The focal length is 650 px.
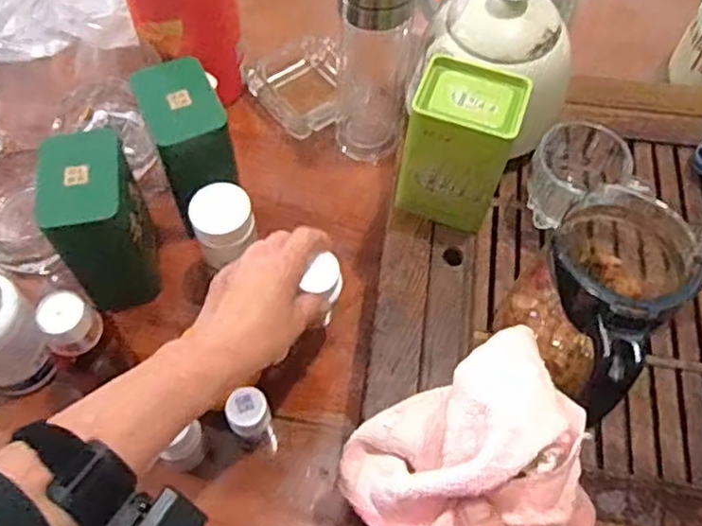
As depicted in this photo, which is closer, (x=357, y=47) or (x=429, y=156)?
(x=429, y=156)

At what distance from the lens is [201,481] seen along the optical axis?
0.521 metres

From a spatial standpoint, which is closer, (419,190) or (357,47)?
(419,190)

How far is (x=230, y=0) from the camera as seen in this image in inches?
24.53

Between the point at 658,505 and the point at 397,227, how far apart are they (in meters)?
0.268

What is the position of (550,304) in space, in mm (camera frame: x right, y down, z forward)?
(134, 27, 452)

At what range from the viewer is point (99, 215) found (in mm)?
486

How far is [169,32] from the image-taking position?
0.596 metres

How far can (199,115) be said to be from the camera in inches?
20.80

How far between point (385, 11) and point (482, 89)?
0.119 meters

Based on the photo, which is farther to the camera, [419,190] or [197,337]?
[419,190]

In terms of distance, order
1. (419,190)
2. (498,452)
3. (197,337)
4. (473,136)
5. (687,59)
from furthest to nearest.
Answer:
1. (687,59)
2. (419,190)
3. (473,136)
4. (197,337)
5. (498,452)

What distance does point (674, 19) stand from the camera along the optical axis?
2.522 ft

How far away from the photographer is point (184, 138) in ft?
1.687

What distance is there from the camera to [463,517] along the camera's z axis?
332 millimetres

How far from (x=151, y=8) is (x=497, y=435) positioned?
0.471 metres

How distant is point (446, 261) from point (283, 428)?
19.1 centimetres

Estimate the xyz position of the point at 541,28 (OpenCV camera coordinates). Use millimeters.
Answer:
(144, -179, 501)

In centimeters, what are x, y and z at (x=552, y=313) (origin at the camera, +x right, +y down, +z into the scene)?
(13.5, 3.4, 45.1)

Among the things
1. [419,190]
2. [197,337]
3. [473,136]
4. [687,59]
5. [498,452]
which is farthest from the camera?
[687,59]

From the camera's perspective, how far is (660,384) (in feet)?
1.607

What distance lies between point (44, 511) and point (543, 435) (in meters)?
0.238

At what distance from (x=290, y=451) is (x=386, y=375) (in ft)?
0.367
